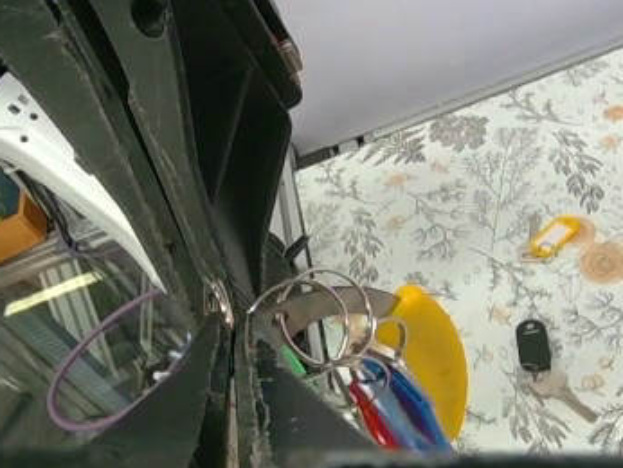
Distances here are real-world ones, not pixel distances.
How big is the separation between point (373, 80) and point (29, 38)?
2.202ft

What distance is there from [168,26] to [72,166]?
0.363 m

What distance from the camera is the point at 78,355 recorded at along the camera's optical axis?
0.707 meters

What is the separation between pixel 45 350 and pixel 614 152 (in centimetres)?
59.9

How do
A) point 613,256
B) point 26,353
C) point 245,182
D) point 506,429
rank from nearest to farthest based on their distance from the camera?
point 245,182 < point 506,429 < point 613,256 < point 26,353

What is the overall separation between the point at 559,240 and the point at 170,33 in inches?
19.93

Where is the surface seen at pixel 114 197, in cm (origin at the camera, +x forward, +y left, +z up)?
(16.6, 4.7, 0.9)

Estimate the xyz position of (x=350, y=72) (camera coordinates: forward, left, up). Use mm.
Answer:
(792, -41, 179)

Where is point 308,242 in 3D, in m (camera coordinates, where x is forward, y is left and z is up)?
(0.705, 0.004, -0.008)

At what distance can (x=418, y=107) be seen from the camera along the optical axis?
32.87 inches

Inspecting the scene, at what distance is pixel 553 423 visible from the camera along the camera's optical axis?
0.506 metres

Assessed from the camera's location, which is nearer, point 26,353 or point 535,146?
point 535,146

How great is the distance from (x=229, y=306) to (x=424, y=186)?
1.832 feet

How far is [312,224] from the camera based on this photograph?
719 millimetres

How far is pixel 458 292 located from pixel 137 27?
486 millimetres

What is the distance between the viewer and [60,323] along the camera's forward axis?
0.767 meters

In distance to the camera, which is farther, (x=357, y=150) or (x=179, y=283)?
(x=357, y=150)

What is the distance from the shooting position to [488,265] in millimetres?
613

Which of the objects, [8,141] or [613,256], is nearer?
[8,141]

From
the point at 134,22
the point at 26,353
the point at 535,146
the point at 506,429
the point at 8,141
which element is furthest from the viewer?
the point at 26,353

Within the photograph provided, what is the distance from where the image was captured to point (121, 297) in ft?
2.488

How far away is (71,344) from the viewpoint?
73.8 centimetres

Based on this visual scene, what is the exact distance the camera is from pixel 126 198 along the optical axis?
0.165m
